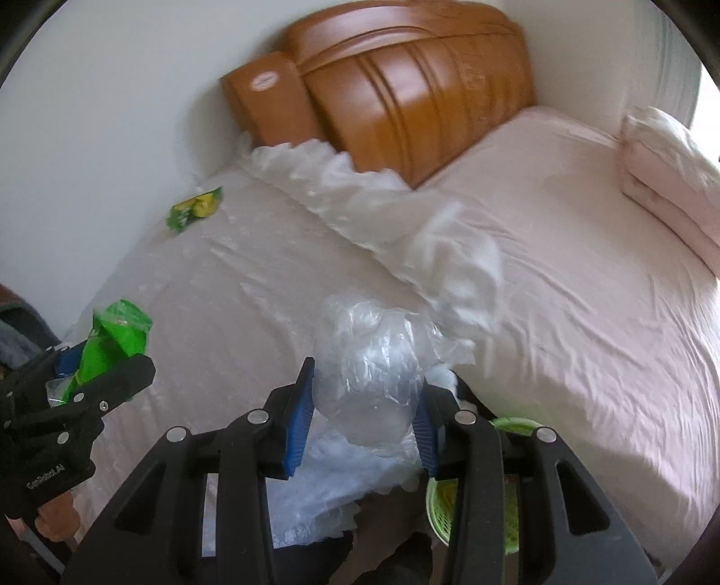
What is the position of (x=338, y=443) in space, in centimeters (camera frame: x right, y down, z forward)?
(-1.8, 12.7, 21.6)

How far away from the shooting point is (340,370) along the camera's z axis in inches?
4.02

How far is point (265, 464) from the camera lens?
0.063m

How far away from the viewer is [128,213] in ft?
1.423

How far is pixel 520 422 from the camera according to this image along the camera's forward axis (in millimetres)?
389

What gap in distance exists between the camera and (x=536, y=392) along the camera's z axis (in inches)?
17.31

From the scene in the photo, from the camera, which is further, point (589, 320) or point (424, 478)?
point (424, 478)

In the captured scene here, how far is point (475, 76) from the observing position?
66.6cm

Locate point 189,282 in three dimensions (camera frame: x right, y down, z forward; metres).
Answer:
(-0.227, -0.019, 0.322)

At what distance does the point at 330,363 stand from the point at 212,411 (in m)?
0.187

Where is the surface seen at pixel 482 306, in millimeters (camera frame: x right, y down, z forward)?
(115, 9, 240)

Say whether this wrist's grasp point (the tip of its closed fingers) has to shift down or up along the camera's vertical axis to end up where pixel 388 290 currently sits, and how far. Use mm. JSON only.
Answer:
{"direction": "up", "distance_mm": 42}

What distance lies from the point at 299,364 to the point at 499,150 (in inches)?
39.70

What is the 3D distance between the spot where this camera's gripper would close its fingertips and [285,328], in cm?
13.4

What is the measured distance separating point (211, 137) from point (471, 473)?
2.222 ft

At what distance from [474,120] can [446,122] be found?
0.625ft

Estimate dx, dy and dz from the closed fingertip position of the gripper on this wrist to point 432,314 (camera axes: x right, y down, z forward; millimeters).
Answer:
(59, -22, 93)

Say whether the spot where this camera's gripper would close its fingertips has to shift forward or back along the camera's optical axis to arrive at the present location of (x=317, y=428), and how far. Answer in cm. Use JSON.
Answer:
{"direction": "forward", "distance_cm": 6.6}

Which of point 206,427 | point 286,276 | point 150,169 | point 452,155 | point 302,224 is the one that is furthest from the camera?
point 452,155

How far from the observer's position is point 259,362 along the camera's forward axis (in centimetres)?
23.4

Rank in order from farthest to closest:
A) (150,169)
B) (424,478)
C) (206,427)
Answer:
(424,478) → (150,169) → (206,427)

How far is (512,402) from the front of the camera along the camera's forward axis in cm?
46.7

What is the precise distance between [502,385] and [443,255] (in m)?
0.393

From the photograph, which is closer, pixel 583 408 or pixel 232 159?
pixel 583 408

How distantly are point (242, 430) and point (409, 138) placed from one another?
2.459 feet

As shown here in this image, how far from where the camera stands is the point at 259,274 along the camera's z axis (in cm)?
29.0

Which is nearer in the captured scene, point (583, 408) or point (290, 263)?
point (290, 263)
